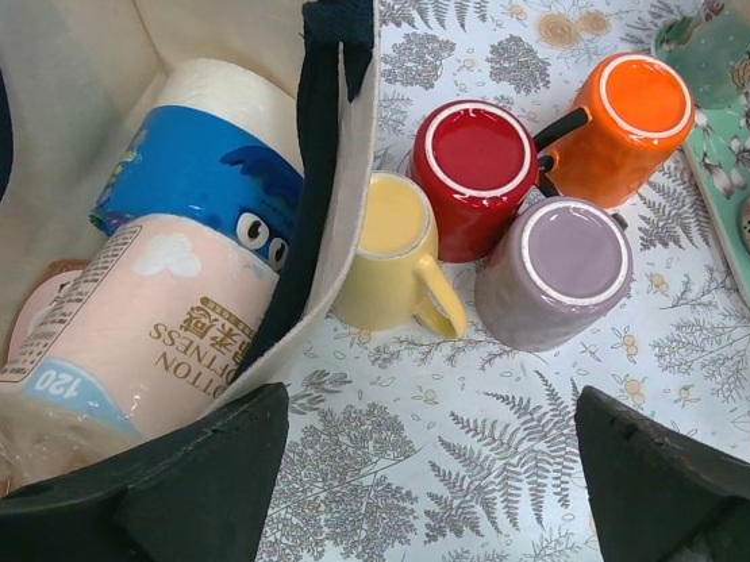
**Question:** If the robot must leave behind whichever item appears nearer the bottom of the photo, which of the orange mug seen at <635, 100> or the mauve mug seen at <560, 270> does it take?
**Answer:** the orange mug

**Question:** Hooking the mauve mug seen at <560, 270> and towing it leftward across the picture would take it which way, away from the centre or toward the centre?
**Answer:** toward the centre

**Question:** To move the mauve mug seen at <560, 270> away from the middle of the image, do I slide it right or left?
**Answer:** right

